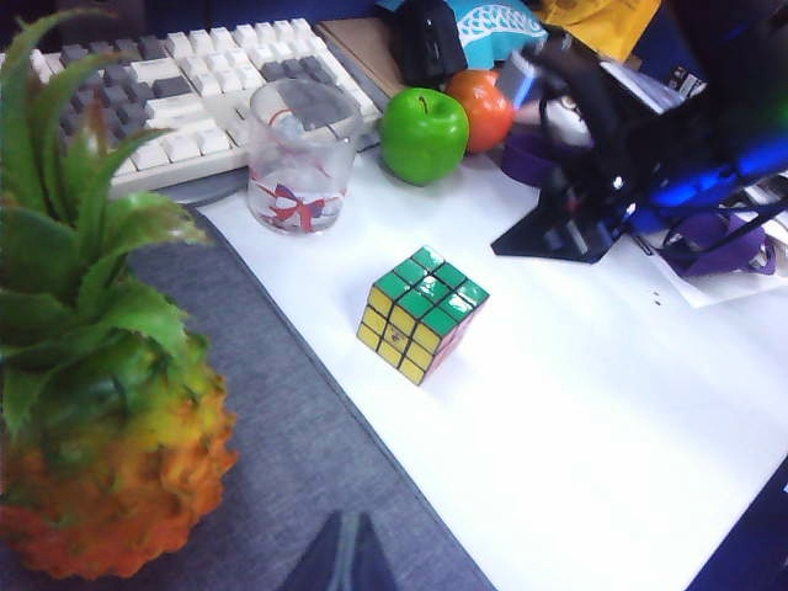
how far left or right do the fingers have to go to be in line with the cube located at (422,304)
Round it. Close to 2 cm to the right.
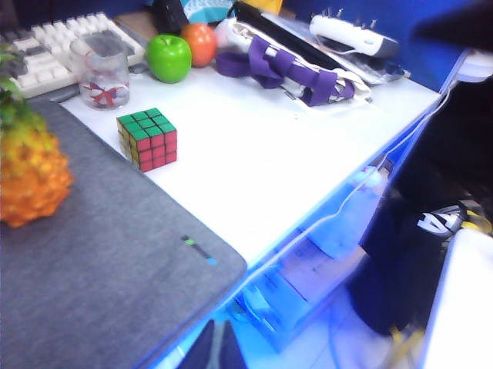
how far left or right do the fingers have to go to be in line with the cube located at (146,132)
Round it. Close to 13 cm to the left.
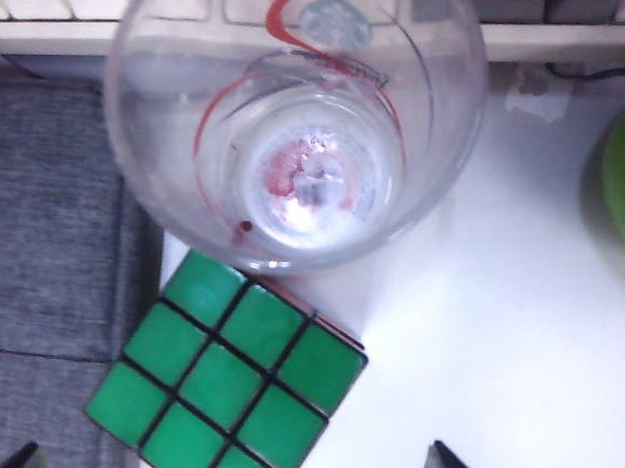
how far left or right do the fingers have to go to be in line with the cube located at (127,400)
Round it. Close to 4 cm to the left.
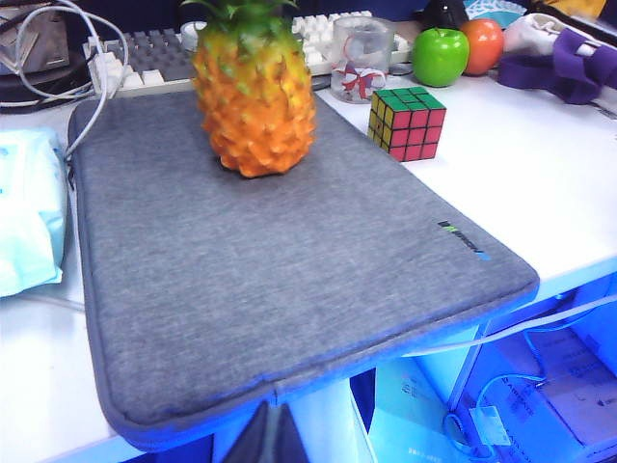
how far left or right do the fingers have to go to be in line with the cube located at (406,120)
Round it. Close to 9 cm to the right.
